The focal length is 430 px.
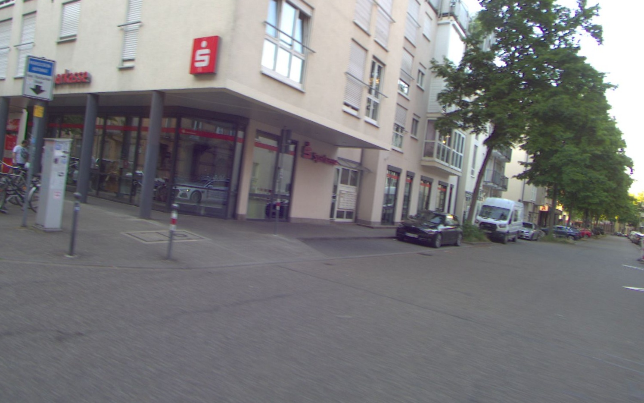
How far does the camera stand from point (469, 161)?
32573 millimetres

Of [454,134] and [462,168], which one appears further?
[462,168]

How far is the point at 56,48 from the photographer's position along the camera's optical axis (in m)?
13.5

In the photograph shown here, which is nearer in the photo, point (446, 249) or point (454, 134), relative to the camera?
point (446, 249)

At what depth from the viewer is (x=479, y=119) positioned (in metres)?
22.8

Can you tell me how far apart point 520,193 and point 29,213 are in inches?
1995

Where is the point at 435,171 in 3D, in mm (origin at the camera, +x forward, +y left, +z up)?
(27917, -7345, 1884)

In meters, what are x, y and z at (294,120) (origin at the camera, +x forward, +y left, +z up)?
(12.87, 0.84, 2.38)

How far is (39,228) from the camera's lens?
7.85 m

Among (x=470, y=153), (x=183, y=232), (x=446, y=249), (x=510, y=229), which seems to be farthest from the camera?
(x=470, y=153)

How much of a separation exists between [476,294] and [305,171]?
9493mm

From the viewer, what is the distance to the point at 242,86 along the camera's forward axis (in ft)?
31.7

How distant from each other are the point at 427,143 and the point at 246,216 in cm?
1527

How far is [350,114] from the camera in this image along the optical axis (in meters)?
14.0

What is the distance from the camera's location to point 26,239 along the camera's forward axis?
708cm

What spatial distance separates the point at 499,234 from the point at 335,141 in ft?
45.5

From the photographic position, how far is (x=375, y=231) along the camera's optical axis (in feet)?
60.7

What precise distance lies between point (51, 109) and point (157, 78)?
9.54m

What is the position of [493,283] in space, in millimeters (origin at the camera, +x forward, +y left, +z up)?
(9740, -3832, -1767)

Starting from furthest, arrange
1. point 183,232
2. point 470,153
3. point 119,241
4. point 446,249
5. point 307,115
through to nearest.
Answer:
point 470,153 > point 446,249 > point 307,115 > point 183,232 > point 119,241

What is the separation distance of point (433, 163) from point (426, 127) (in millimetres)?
2141

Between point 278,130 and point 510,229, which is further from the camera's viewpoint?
point 510,229

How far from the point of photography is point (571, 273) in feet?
46.8
